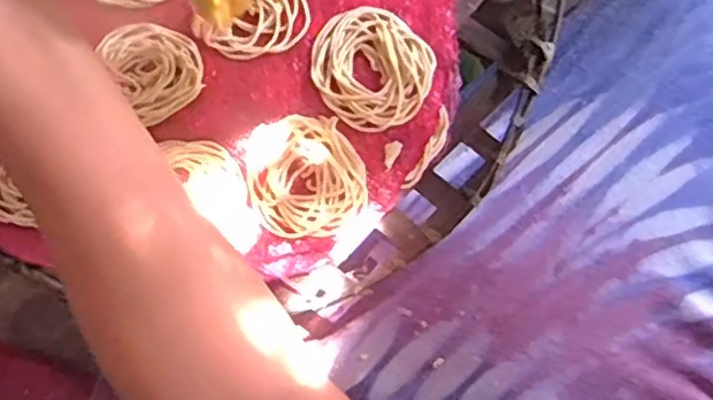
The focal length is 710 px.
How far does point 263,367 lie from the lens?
31.3 centimetres

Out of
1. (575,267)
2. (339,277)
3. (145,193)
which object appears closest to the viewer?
(145,193)

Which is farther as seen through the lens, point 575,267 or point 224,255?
point 575,267

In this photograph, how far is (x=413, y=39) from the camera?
1.449ft

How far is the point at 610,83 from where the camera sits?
50.3 cm

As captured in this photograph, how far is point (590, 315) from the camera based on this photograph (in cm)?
46.0

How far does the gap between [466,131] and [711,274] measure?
0.186 meters

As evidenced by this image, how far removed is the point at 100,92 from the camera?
31.7 centimetres

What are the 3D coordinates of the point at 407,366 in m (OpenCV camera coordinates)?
(0.034, 0.109, 0.464)

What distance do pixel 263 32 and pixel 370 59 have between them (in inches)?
2.78

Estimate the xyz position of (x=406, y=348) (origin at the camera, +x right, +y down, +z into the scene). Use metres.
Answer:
(0.033, 0.099, 0.469)

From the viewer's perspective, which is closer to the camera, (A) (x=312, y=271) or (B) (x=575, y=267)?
(A) (x=312, y=271)

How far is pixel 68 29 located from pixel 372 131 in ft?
0.606

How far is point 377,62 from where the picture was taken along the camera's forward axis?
17.38 inches

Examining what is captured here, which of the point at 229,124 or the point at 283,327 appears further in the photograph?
the point at 229,124

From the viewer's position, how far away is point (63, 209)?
30.0 cm

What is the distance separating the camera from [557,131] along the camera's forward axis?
50.3 cm

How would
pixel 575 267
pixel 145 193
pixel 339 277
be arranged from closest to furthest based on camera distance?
pixel 145 193 < pixel 339 277 < pixel 575 267

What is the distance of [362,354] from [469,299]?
0.264 ft

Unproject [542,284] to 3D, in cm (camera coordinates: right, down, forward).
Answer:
(12.3, 5.6, 47.1)

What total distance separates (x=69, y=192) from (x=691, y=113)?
407mm

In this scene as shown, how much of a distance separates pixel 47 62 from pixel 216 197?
0.141m

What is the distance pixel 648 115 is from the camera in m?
0.493
